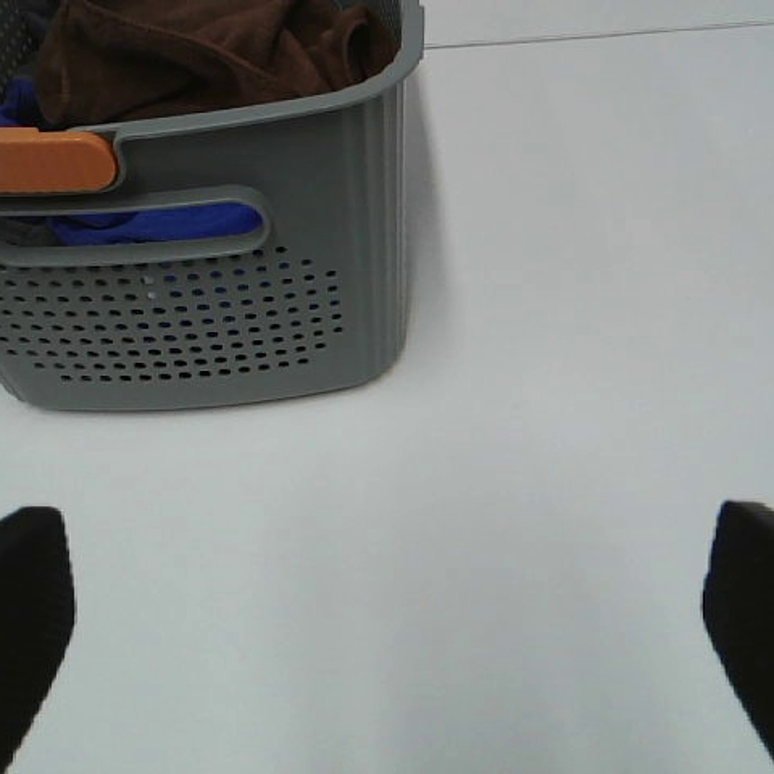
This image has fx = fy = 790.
Q1. Which ways, and how much each, should the gripper shift so its fingertips land on the towel at <202, 55>, in centimeters?
A1. 9.6 to the left; 6.9 up; 35.9 forward

Q2. In a straight line, how far is the grey basket at <202, 323> from the fingertips, in centimeters? Digits only.
A2. 27.9

